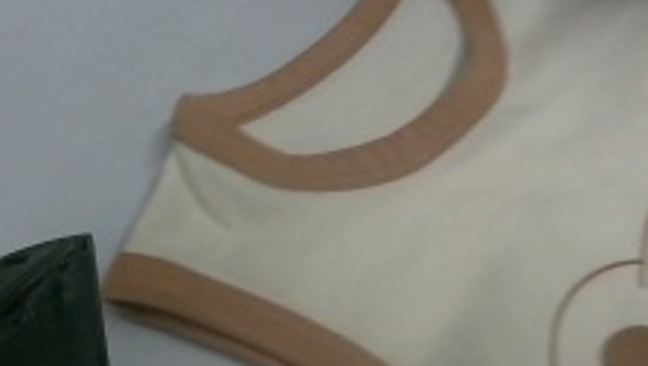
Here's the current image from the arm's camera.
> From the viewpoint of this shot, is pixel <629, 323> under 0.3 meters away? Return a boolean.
true
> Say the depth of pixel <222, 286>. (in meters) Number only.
0.151
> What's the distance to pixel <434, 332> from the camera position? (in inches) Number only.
5.9
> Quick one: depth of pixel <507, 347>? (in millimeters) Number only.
149
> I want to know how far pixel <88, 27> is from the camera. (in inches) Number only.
7.8
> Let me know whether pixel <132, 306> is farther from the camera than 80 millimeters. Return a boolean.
true
